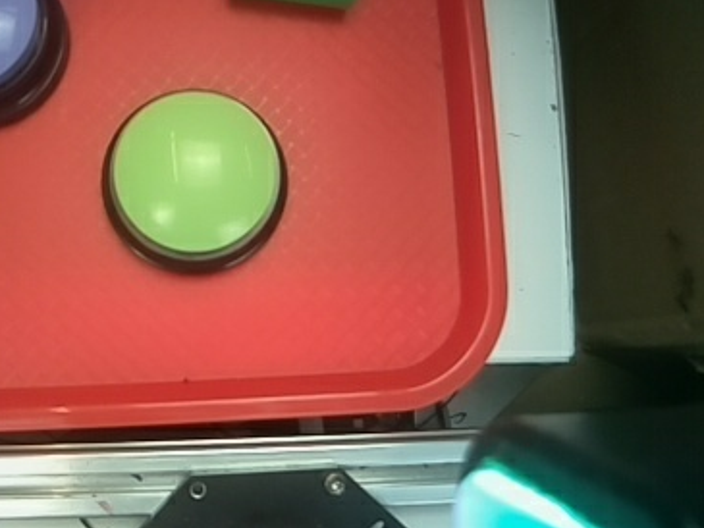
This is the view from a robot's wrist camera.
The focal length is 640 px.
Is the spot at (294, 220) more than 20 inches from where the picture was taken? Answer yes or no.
no

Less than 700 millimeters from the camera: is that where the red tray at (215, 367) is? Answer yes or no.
yes

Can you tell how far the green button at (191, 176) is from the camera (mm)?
around 270 millimeters

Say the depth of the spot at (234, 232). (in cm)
around 27.3 centimeters

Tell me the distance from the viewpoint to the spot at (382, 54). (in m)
around 0.322 meters

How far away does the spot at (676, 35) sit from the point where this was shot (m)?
around 0.303 meters

